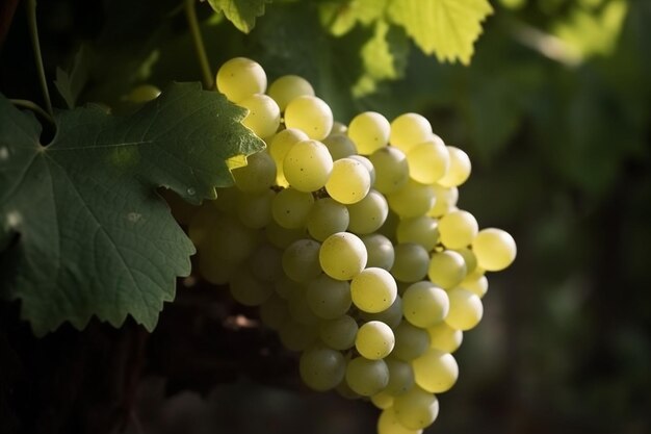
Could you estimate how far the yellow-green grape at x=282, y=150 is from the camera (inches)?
~17.0 in

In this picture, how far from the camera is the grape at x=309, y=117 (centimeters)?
~43.5 cm

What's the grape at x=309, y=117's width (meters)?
~0.015 m

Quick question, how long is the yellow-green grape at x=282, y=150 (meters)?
~0.017 m

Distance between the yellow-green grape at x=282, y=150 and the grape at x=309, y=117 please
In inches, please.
~0.5 in

